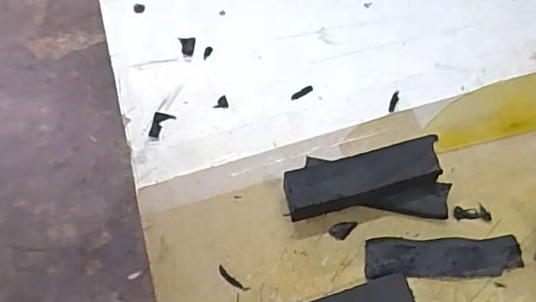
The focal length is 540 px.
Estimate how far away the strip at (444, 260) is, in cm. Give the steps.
Edge pixels: (364, 259), (521, 256)
Actual size: about 8.4 cm
Apparent size = sqrt((521 - 364)^2 + (259 - 256)^2) = 157 px
Depth = focal length * actual size / apparent size = 540 * 8.4 / 157 = 28.9 cm
